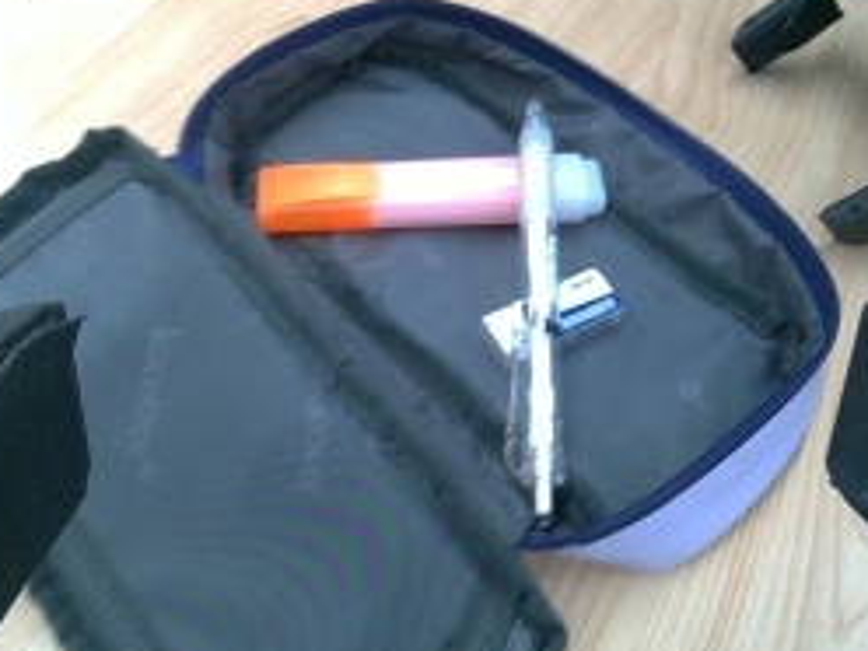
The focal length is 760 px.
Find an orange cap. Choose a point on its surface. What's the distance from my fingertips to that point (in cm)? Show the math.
Where the fingertips would meet: at (477, 353), depth: about 11.2 cm
Orange cap: at (313, 197), depth: about 25.8 cm
Forward = object depth - fingertip depth = 25.8 - 11.2 = 14.6 cm
Right of the fingertips: about -4.3 cm
Down from the fingertips: about -5.0 cm
Total distance = sqrt(forward^2 + right^2 + down^2) = sqrt(14.6^2 + (-4.3)^2 + (-5.0)^2) = 16.0 cm
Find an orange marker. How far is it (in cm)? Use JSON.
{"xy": [439, 190], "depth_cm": 26.0}
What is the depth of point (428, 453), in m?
0.200
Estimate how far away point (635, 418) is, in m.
0.234
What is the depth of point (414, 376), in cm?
24.2
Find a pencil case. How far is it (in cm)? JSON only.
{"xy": [288, 593], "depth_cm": 19.1}
